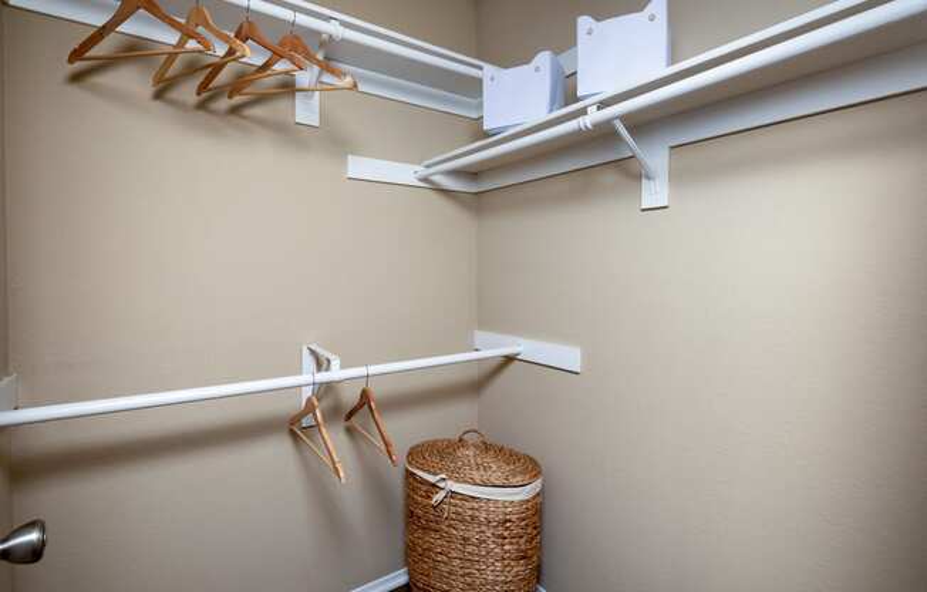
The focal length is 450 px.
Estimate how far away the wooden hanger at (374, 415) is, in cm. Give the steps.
Edges: (364, 366), (395, 465)
Physical span ≈ 28.6 cm
Span in the image = sqrt((395 - 364)^2 + (465 - 366)^2) = 104 px
Distance from the camera = focal length * physical span / span in the image = 450 * 28.6 / 104 = 123.8 cm
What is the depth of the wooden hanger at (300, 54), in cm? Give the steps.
Edges: (227, 94), (357, 85)
Physical span ≈ 33.9 cm
Span in the image = sqrt((357 - 227)^2 + (94 - 85)^2) = 130 px
Distance from the camera = focal length * physical span / span in the image = 450 * 33.9 / 130 = 117.3 cm
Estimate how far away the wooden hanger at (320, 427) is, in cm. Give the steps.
Edges: (309, 394), (340, 482)
Physical span ≈ 27.7 cm
Span in the image = sqrt((340 - 309)^2 + (482 - 394)^2) = 93 px
Distance from the camera = focal length * physical span / span in the image = 450 * 27.7 / 93 = 134.0 cm
